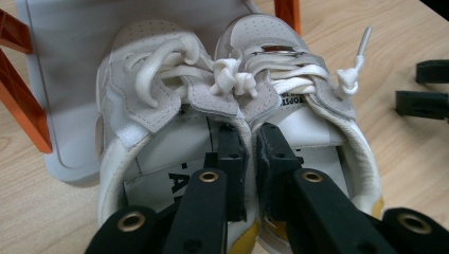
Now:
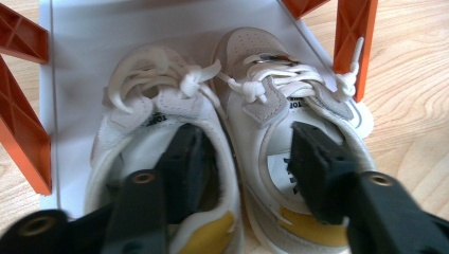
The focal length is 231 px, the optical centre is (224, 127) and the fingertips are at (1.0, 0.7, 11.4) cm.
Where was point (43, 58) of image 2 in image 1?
[28, 48]
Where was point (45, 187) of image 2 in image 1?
[47, 147]
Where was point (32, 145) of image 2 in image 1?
[32, 114]
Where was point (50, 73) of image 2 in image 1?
[36, 61]
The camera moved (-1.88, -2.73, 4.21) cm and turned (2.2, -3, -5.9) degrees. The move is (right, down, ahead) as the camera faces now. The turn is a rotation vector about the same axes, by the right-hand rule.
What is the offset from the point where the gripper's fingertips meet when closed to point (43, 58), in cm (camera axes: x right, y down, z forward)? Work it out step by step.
Same point in image 1: (28, 48)
Lens distortion: small
Without the rotation = (28, 48) rotated by (-2.2, 3, 5.9) degrees = (58, 43)
Parallax in x = 58 - 43 = 15 px
Pixels from centre = 58 - 224 = -166 px
Depth = (focal length · move right - pixels from centre · move ahead) / parallax = (231 · (-1.88) - (-166) · 4.21) / 15 = (-434.28 - (-698.86)) / 15 = 264.58 / 15 = 17.6 cm
Right of the camera = (x - centre x) · depth / focal length = (43 - 224) · 17.6 / 231 = -13.8 cm
Down from the camera = (y - centre y) · depth / focal length = (58 - 127) · 17.6 / 231 = -5.3 cm
From the fingertips = (right, down, depth) - fingertips = (-13.8, -5.3, 17.6) - (1.0, 0.7, 11.4) = (-14.8, -6.0, 6.2) cm
Between the fingers? no
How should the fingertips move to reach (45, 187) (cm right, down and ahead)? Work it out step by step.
Same point in image 1: (47, 147)
Lens distortion: small
Without the rotation = (47, 147) rotated by (-2.2, 3, 5.9) degrees = (64, 138)
Parallax in y = 138 - 187 = -49 px
Pixels from centre = 138 - 127 = 11 px
Depth = (focal length · move down - pixels from centre · move ahead) / parallax = (231 · (-2.73) - 11 · 4.21) / (-49) = (-630.63 - 46.31) / (-49) = -676.94 / (-49) = 13.8 cm
Right of the camera ≈ -10.9 cm
Down from the camera ≈ 3.7 cm
From the fingertips = (right, down, depth) - fingertips = (-10.9, 3.7, 13.8) - (1.0, 0.7, 11.4) = (-11.9, 3.0, 2.4) cm
Between the fingers? no
